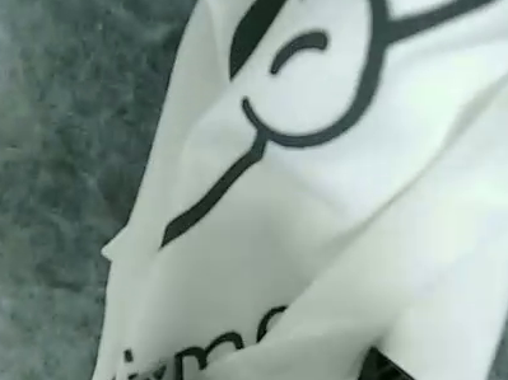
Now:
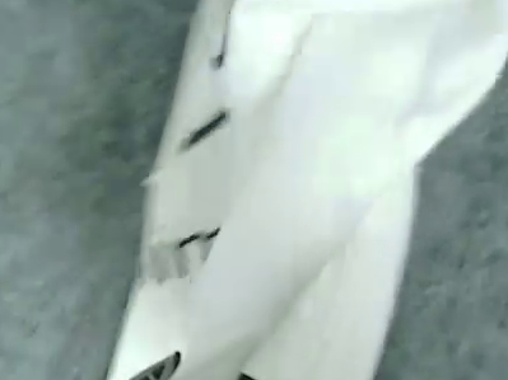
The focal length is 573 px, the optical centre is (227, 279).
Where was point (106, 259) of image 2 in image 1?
[47, 340]
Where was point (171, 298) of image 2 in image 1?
out of view
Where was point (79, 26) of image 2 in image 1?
[14, 30]
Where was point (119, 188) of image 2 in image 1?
[66, 250]
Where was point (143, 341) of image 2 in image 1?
out of view
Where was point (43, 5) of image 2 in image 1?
out of view
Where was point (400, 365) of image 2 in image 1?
out of view
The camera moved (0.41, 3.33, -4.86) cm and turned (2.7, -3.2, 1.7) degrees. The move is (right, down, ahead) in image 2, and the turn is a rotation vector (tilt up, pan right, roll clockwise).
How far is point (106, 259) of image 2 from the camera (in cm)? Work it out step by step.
Same point in image 1: (47, 340)
Lens distortion: small
Without the rotation = (47, 340) rotated by (-2.7, 3.2, -1.7) degrees = (83, 371)
Parallax in y = 371 - 259 = 112 px
Pixels from centre = 371 - 279 = 92 px
Depth = (focal length × move down - pixels from centre × move ahead) / parallax = (573 × 3.33 - 92 × (-4.86)) / 112 = (1908.09 - (-447.12)) / 112 = 2355.21 / 112 = 21.0 cm
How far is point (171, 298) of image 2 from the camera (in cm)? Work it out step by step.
Same point in image 1: out of view, so can't triangulate
Estimated depth ≈ 20.6 cm
